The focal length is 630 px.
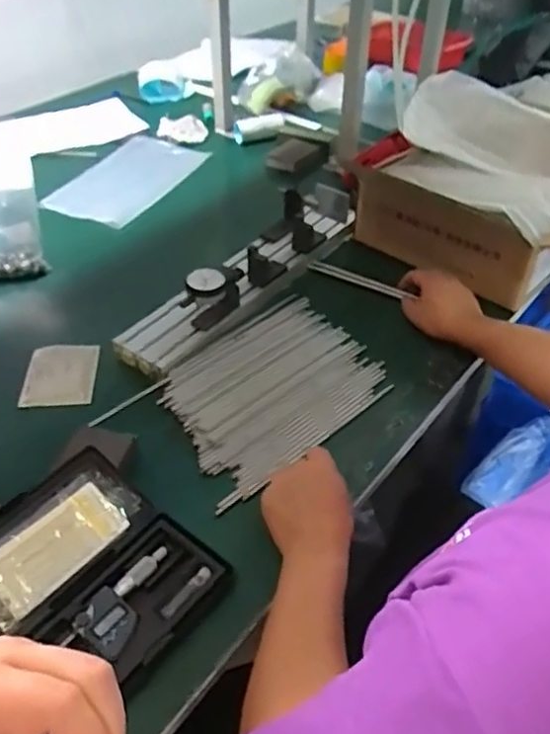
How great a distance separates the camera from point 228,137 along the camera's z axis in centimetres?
123.2

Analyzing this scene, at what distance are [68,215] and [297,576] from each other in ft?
2.347

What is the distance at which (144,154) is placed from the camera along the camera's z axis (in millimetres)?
1183

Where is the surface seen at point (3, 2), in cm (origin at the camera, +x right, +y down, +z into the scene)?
(-50.2, -67.4, 113.8)

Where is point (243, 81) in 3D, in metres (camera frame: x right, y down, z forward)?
(-0.068, -0.614, 1.344)

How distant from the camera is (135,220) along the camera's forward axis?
1072mm

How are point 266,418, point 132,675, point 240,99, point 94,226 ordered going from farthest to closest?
1. point 240,99
2. point 94,226
3. point 266,418
4. point 132,675

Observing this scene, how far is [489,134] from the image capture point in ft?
3.030

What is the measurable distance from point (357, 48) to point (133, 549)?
890mm

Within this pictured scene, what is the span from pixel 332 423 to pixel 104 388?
29.1cm

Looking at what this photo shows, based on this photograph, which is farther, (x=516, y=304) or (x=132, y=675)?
(x=516, y=304)

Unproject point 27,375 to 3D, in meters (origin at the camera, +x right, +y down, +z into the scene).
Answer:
(-0.308, 0.011, 0.775)

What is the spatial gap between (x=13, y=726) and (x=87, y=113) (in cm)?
130.2

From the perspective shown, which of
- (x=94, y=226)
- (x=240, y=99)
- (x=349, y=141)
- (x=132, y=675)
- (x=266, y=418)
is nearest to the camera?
(x=132, y=675)

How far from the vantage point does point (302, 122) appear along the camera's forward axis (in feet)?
4.259

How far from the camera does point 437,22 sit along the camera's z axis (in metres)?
1.169

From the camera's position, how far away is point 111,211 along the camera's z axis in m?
1.106

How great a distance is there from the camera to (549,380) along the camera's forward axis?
2.603 feet

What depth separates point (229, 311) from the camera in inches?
34.19

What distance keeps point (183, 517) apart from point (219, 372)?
0.677 feet

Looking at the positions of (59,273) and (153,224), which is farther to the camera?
(153,224)

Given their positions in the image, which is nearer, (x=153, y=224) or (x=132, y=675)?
(x=132, y=675)

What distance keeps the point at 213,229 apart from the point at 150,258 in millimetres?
124
